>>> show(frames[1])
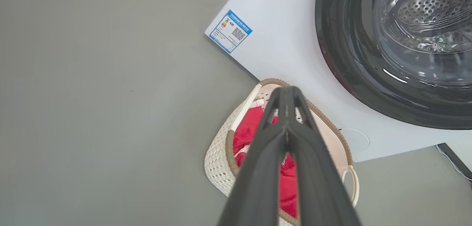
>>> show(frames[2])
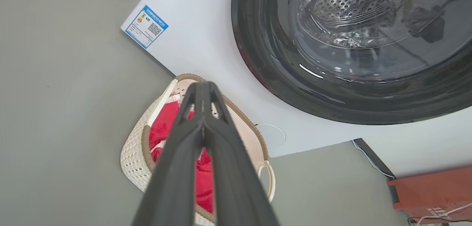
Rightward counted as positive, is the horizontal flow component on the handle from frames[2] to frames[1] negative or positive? positive
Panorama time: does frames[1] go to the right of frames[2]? no
